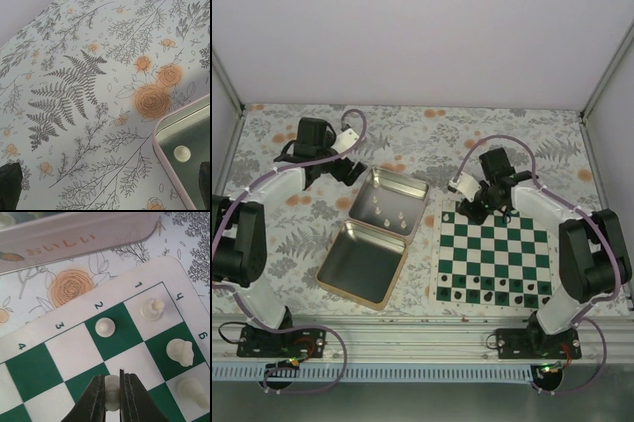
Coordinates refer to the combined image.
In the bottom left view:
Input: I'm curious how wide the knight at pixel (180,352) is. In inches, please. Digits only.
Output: 0.7
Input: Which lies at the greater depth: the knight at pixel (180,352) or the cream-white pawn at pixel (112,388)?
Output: knight
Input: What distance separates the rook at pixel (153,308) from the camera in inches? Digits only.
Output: 5.2
